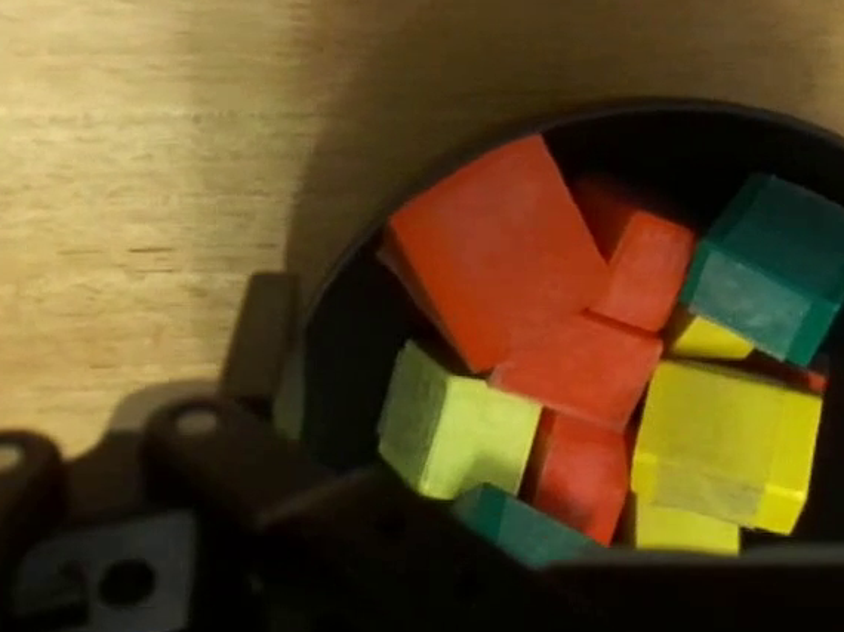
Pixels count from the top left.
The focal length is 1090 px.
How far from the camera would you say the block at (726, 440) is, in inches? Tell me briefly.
The block at (726, 440) appears at a camera distance of 10.5in.
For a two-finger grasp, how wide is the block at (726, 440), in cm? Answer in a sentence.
The real-world width of the block at (726, 440) is close to 4.2cm.
